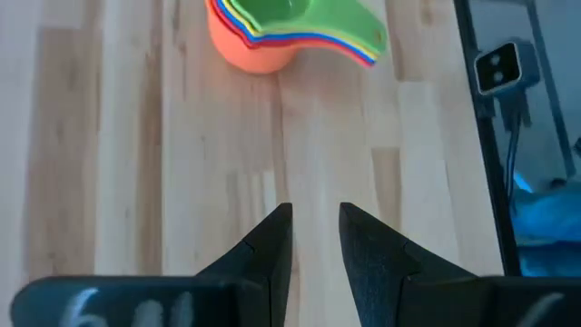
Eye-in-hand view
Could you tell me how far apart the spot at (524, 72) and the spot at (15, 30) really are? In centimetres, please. Around 42.8 cm, point to point.
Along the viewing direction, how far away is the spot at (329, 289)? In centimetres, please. About 24.4 cm.
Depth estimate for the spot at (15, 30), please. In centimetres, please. That's 21.7 cm.
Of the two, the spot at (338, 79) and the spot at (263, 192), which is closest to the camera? The spot at (263, 192) is closer to the camera.
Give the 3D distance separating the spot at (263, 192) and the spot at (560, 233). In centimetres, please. They're about 32.5 cm apart.
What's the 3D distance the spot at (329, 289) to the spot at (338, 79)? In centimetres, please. approx 19.0 cm
